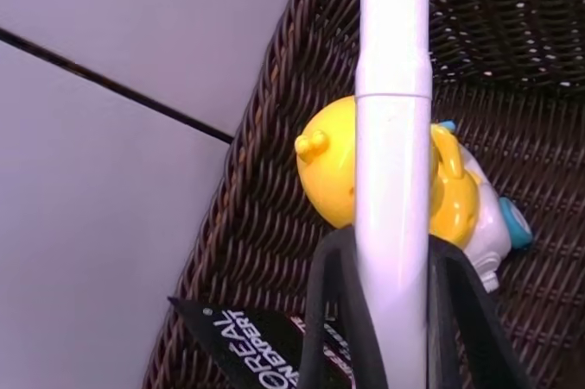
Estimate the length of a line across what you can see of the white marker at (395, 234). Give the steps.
Actual size ≈ 1.9 cm
Endpoints: (355, 234), (428, 234)
Size in pixels = 428 - 355 = 73 px
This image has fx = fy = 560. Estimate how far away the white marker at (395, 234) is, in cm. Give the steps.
Distance from the camera = focal length × actual size / size in pixels = 560 × 1.9 / 73 = 14.6 cm
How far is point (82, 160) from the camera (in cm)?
23.0
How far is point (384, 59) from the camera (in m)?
0.141
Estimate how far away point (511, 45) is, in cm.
26.7
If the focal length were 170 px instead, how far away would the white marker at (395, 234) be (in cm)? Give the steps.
Distance from the camera = focal length × actual size / size in pixels = 170 × 1.9 / 73 = 4.4 cm
